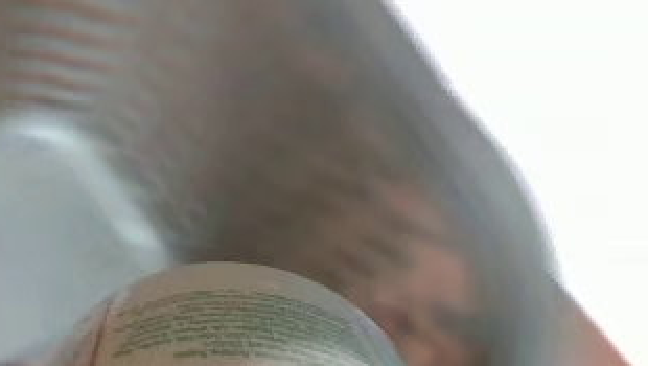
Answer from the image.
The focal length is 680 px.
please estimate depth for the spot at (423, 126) 284 mm
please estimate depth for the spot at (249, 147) 341 mm
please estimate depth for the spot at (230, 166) 359 mm
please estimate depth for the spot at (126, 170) 433 mm
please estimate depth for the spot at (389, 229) 306 mm
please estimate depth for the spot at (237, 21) 301 mm
